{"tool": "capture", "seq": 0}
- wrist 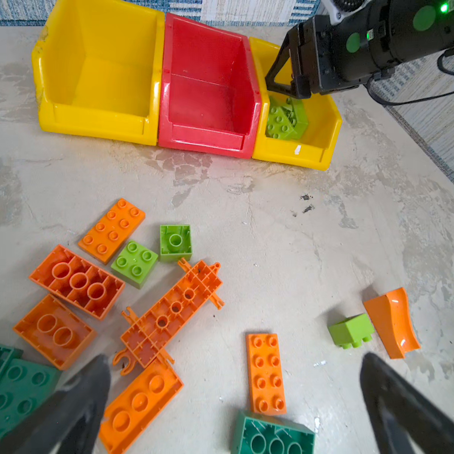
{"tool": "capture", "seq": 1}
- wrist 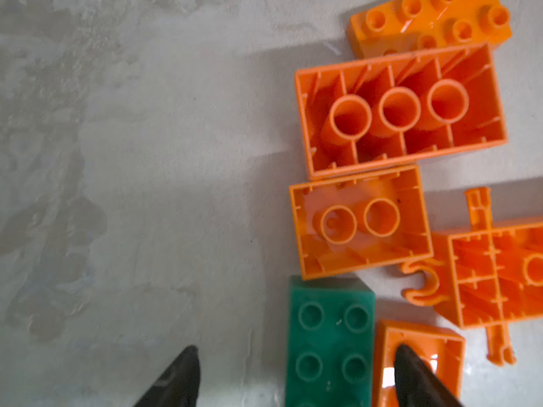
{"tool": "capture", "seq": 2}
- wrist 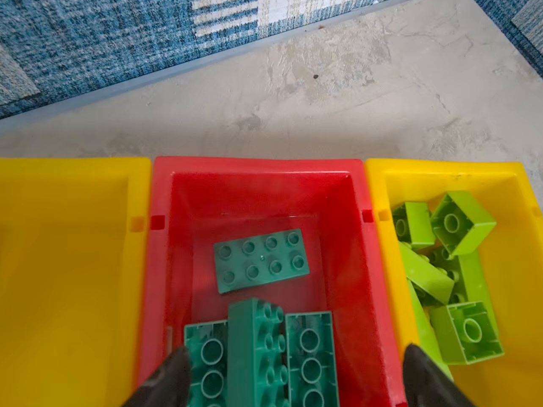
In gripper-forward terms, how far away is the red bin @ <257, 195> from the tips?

In the gripper's forward direction, the gap from the tips to the red bin @ <257, 195> measures 10.4 cm.

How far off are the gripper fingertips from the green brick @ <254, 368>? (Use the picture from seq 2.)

The gap from the gripper tips to the green brick @ <254, 368> is around 7.1 cm.

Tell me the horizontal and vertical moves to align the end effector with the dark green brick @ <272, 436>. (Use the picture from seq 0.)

To aim the arm at the dark green brick @ <272, 436>, jog it 3.3 cm right and 15.5 cm down.

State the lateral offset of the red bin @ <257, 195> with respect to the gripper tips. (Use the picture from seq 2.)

Taken left-right from the claw, the red bin @ <257, 195> is located 2.3 cm left.

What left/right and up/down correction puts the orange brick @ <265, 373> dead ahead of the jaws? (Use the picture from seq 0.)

Pointing the fingers straight at the orange brick @ <265, 373> calls for a shift of 3.1 cm right and 14.3 cm down.

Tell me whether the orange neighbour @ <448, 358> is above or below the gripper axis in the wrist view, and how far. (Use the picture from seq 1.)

From the hand camera's perspective, the orange neighbour @ <448, 358> is offset from the gripper centerline by 1.7 cm down.

